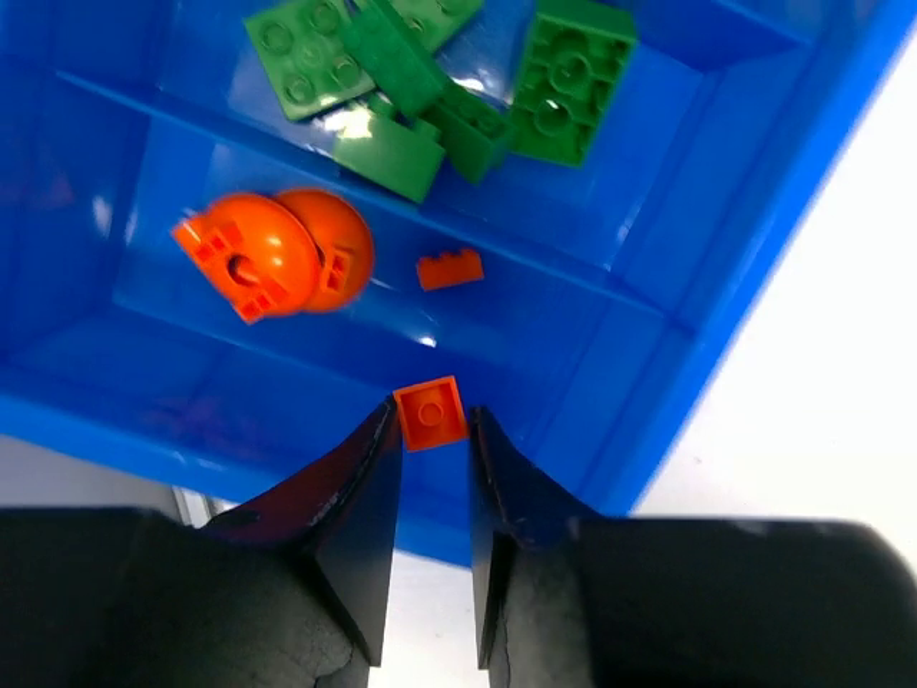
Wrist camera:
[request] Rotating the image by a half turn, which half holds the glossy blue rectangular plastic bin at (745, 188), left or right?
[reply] Left
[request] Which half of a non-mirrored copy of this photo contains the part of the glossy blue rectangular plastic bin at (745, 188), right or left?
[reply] Right
